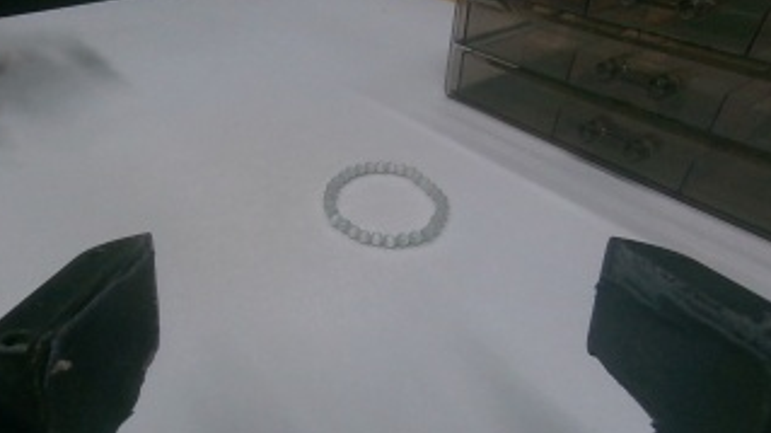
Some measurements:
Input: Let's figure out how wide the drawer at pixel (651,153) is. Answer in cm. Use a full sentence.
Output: The drawer at pixel (651,153) has a width of 2.8cm.
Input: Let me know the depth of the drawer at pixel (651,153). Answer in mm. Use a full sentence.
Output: In camera coordinates, the drawer at pixel (651,153) has a depth of 255mm.
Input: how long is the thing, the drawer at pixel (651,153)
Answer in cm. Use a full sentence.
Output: In real life, the drawer at pixel (651,153) is about 6.6cm long.
